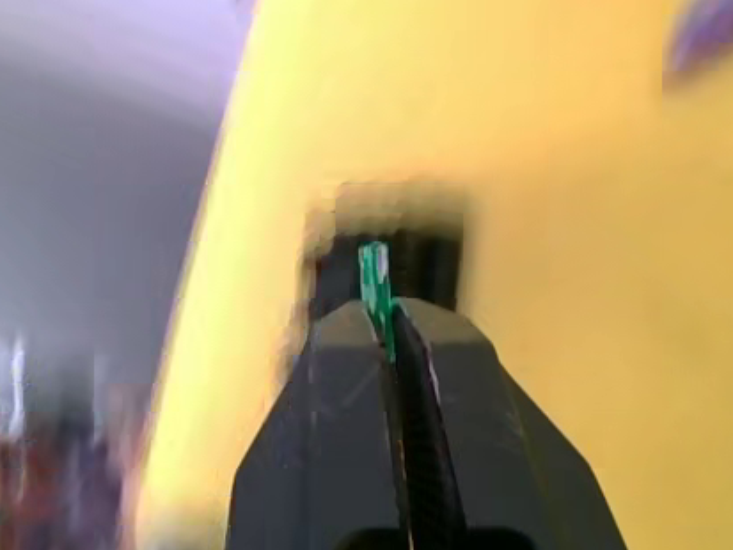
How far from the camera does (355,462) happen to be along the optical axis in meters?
0.063

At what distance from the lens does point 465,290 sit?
0.192m

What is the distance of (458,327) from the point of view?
8.2cm

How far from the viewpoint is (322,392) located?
0.070 meters

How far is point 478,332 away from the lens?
8.1 cm

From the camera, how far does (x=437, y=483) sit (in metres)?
0.066

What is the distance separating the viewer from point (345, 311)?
9.6 centimetres

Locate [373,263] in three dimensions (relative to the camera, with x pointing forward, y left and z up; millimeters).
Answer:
(110, -1, 2)

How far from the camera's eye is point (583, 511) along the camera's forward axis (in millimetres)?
63

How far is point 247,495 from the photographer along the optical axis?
0.062 meters
